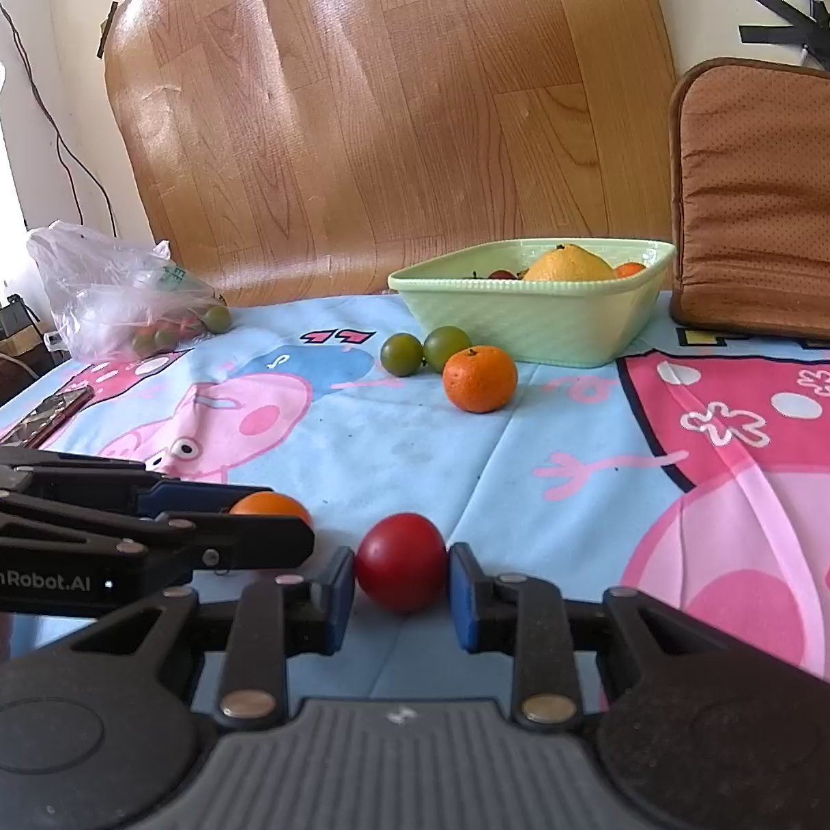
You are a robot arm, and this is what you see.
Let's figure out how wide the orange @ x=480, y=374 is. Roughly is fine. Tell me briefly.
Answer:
I'd estimate 38 mm.
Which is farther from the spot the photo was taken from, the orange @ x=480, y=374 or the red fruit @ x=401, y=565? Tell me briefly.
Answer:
The orange is the more distant one.
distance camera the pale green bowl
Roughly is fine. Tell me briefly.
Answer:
I'd estimate 262 mm.
